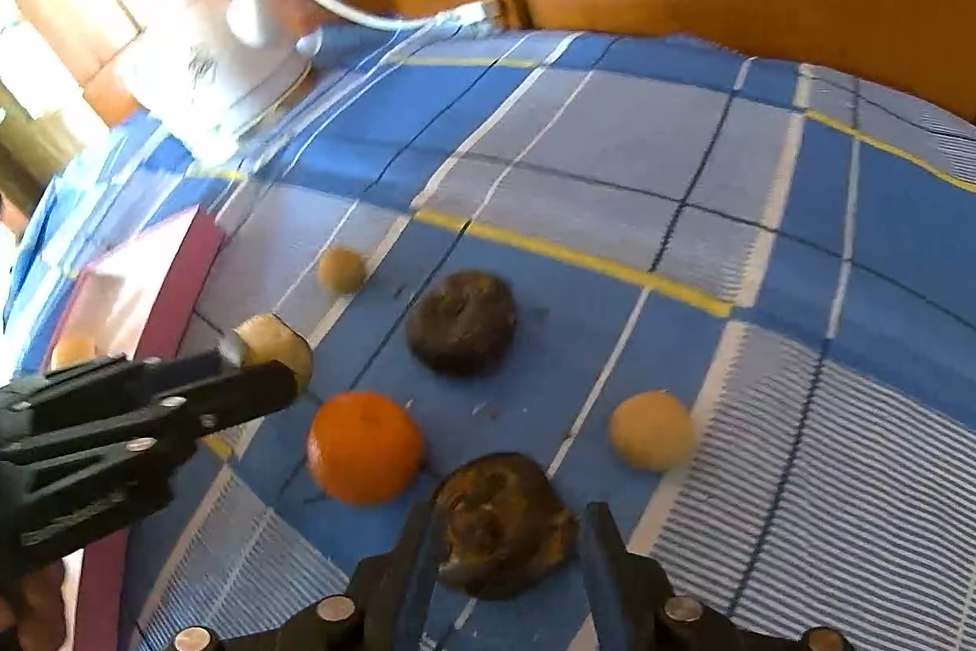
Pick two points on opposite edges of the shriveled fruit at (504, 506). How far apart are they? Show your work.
Real span ≈ 4.5 cm
Opposite edges: (501, 453), (510, 597)
Apparent span = √((510 − 501)² + (597 − 453)²) = 144 px
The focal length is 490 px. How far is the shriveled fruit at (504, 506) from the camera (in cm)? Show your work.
Depth = focal length × real span ÷ apparent span = 490 × 4.5 ÷ 144 = 15.3 cm
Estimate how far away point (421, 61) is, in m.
0.332
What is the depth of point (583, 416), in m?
0.176
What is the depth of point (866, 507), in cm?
13.1
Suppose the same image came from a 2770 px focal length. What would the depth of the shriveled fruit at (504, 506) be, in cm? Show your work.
Depth = focal length × real span ÷ apparent span = 2770 × 4.5 ÷ 144 = 86.6 cm
